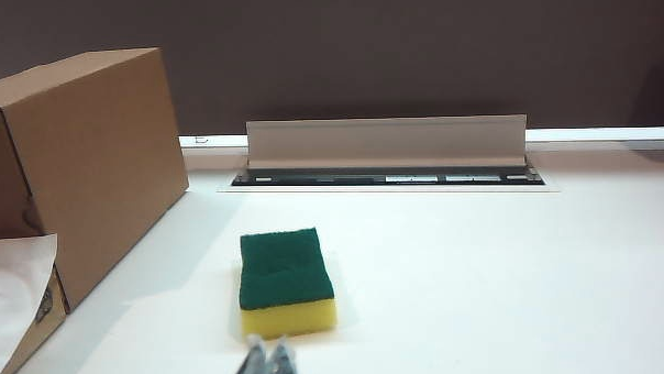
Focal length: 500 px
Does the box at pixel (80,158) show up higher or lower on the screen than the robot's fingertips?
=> higher
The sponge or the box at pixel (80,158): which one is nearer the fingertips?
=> sponge
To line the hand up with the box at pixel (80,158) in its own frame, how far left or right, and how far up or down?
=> 19.6 cm left, 14.0 cm down
